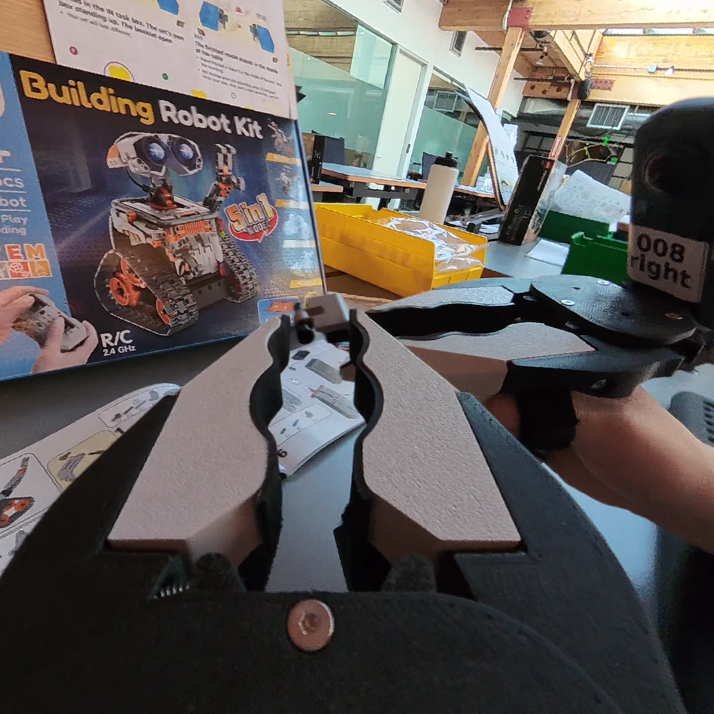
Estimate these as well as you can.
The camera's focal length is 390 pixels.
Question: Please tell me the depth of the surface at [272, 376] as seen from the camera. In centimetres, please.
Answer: approximately 10.2cm

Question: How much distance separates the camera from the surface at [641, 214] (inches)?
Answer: approximately 7.7in

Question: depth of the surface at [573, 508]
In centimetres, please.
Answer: approximately 7.3cm

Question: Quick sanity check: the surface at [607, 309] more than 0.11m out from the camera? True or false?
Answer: true

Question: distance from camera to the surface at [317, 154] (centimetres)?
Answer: approximately 227.7cm

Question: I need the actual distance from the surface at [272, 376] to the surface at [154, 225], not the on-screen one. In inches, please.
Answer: approximately 11.1in

